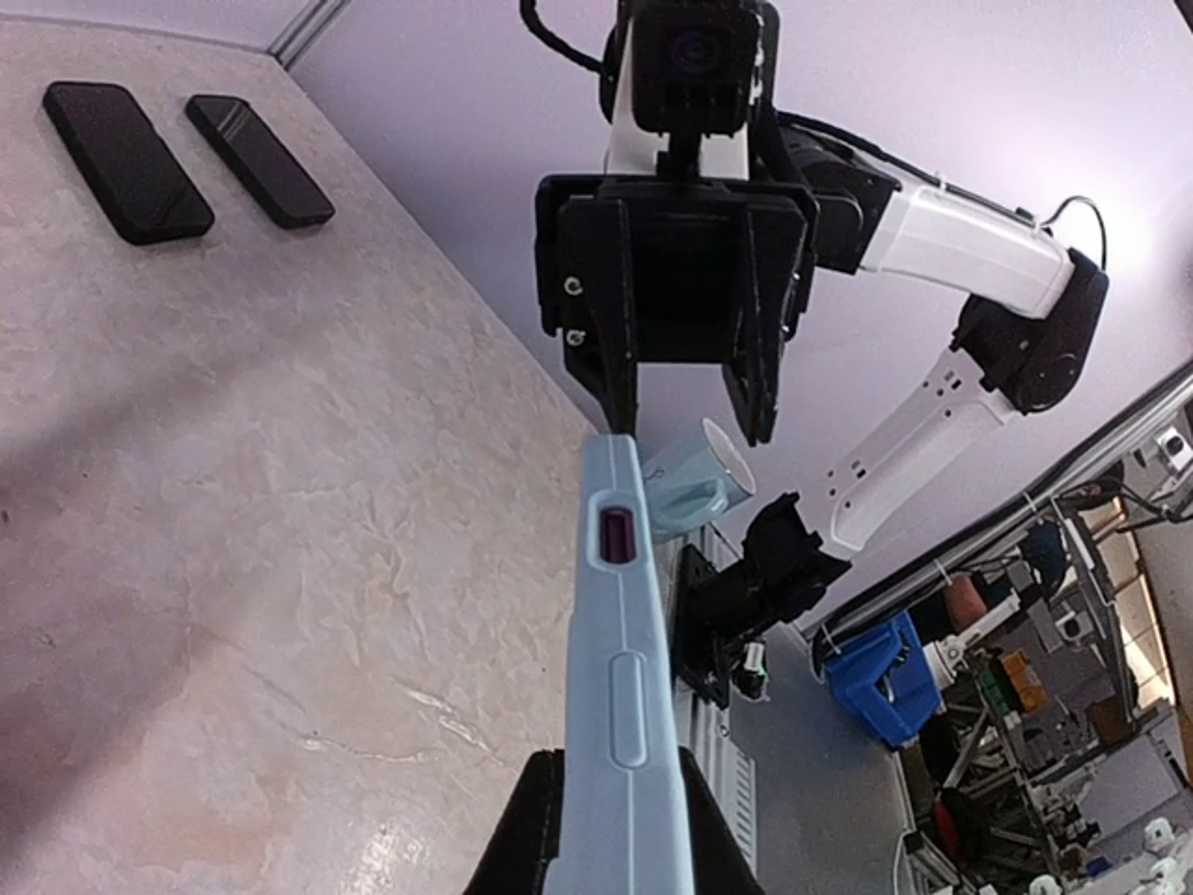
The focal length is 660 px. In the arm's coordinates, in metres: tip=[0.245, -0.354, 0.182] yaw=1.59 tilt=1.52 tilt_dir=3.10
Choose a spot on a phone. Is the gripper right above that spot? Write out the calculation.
Phone: pixel (131, 168)
Spot straight below the gripper: below the image
Gap right in the image ≈ -0.252 m
Gap up in the image ≈ 0.299 m
Image right, in the arm's axes = (cos(yaw), sin(yaw)) = (cos(1.59), sin(1.59)) = (-0.019, 1.000)
Image up, in the arm's axes = (-sin(yaw), cos(yaw)) = (-1.000, -0.019)
Move = gap right × image right + gap up × image up = -0.252 × (-0.019, 1.000) + 0.299 × (-1.000, -0.019) = (-0.294, -0.258) m
Goal = tip + move = (0.245, -0.354) + (-0.294, -0.258) = (-0.049, -0.612) m
Distance to move = √((-0.294)² + (-0.258)²) = 0.391 m
Lined up (within 0.02 m)? 0.391 ≥ 0.02, so no
